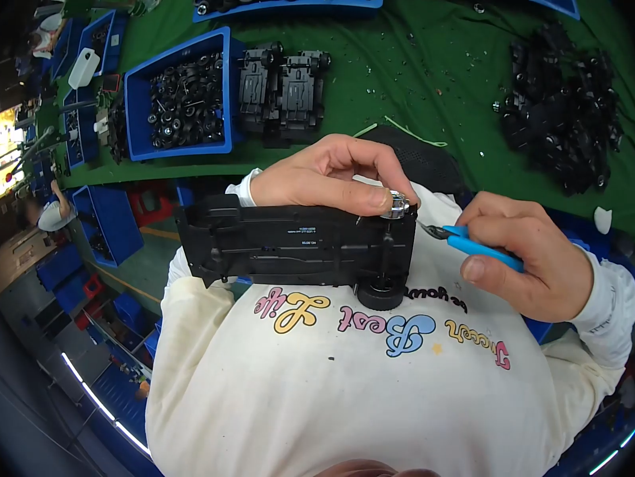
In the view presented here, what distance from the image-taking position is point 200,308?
0.830 ft

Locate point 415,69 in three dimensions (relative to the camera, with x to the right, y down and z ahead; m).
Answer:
(0.224, -0.382, 0.429)

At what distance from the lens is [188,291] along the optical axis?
0.836 ft

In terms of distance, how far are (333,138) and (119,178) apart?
1259mm

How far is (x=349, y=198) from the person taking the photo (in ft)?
0.50

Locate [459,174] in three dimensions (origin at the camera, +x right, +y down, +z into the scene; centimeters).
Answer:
(22.5, -10.0, 33.1)

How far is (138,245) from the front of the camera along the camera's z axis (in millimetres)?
1521

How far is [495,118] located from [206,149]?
72.9 centimetres

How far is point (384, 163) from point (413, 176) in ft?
0.66

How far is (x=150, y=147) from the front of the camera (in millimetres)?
706

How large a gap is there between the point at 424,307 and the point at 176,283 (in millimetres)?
276

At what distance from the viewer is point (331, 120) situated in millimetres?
544

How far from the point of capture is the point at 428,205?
12.58 inches

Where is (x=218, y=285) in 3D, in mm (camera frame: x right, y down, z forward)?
(-131, 63, 301)

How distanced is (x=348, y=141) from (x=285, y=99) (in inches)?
16.00

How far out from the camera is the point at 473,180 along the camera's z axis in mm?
502

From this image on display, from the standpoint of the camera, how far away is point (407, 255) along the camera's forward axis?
0.19 meters
